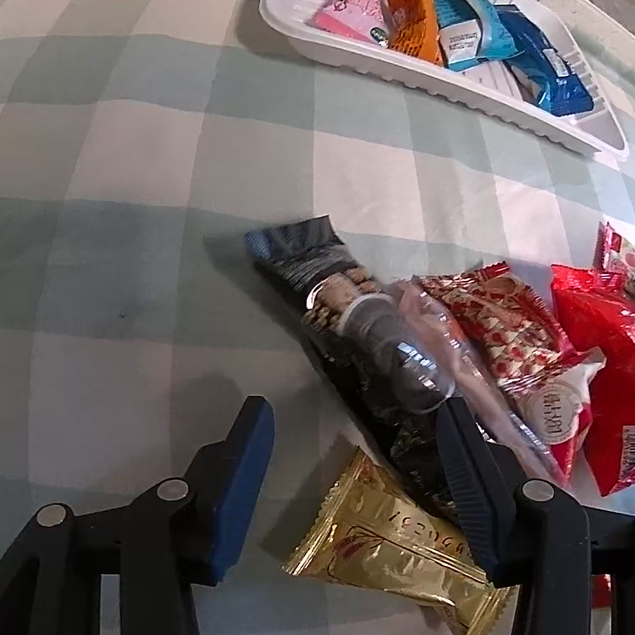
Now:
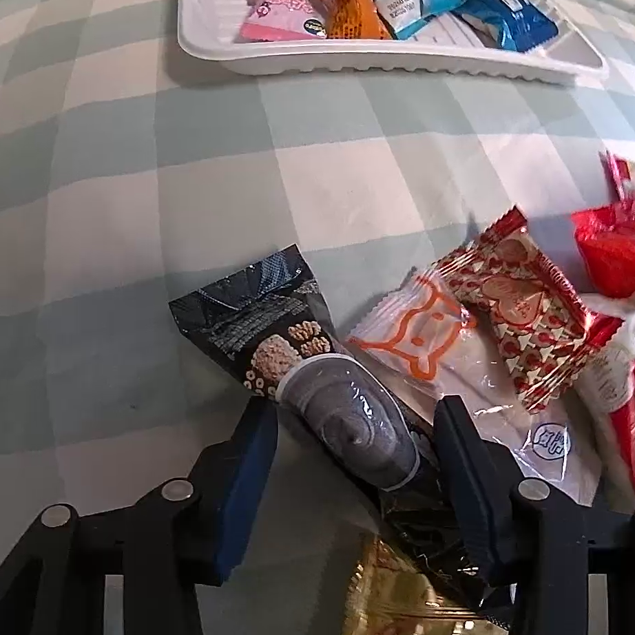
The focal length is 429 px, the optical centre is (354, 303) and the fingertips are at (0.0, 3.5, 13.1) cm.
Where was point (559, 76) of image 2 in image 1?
[582, 147]
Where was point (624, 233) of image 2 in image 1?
[597, 296]
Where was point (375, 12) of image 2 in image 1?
[437, 39]
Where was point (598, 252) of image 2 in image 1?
[568, 303]
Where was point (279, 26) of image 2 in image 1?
[349, 24]
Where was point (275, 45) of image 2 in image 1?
[341, 39]
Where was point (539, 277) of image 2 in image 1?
[522, 307]
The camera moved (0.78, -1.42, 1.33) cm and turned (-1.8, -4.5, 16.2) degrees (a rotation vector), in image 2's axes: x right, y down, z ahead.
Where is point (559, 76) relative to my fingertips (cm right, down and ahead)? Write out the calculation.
Same point in image 1: (582, 147)
Lens distortion: too large to triangulate
Depth by eye ~ 23.5 cm
Right of the camera ~ 13.8 cm
Down from the camera ~ -15.3 cm
Offset = (right, down, depth) - fingertips = (13.8, -15.3, 23.5) - (0.0, 3.5, 13.1) = (13.8, -18.8, 10.4) cm
Between the fingers? no
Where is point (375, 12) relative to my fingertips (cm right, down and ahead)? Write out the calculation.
Same point in image 1: (437, 39)
Lens distortion: too large to triangulate
Depth by eye ~ 20.2 cm
Right of the camera ~ 1.2 cm
Down from the camera ~ -16.5 cm
Offset = (right, down, depth) - fingertips = (1.2, -16.5, 20.2) - (0.0, 3.5, 13.1) = (1.2, -20.0, 7.1) cm
Between the fingers? no
